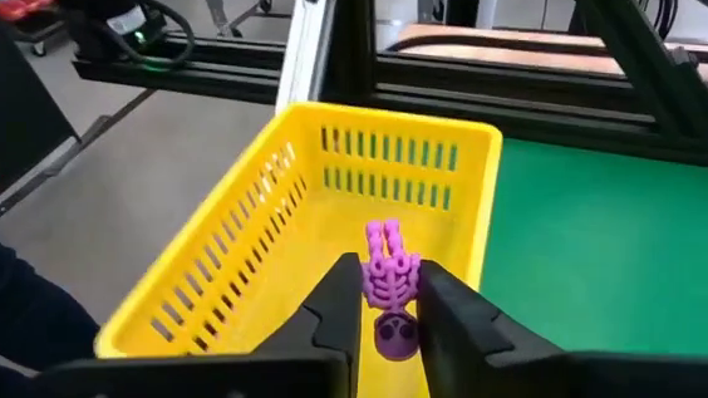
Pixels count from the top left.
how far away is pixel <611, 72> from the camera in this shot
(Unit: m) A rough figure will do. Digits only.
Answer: 0.31
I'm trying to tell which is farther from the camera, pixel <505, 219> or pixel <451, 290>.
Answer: pixel <505, 219>
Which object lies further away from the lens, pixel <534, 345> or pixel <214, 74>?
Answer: pixel <214, 74>
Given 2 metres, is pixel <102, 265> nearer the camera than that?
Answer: Yes
